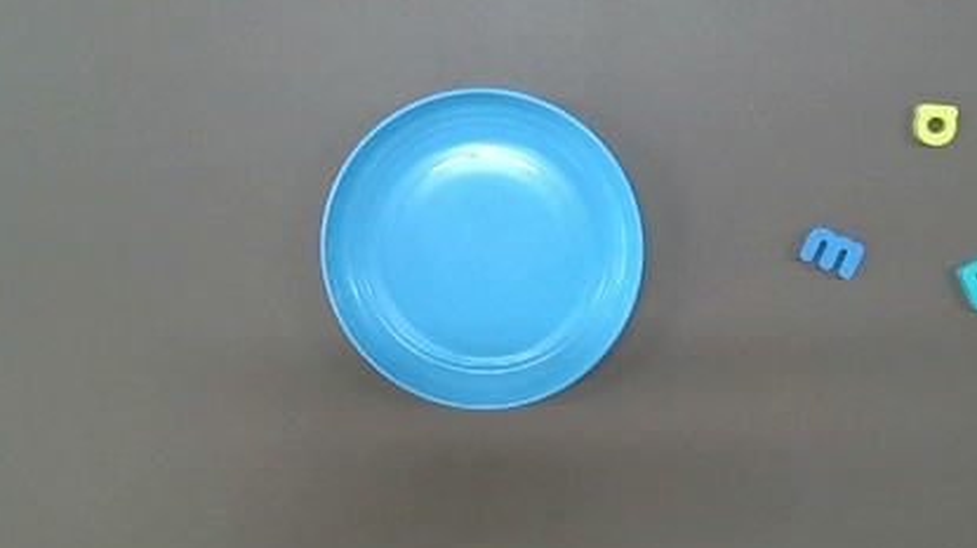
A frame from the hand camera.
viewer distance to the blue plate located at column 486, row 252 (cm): 58
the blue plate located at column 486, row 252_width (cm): 20
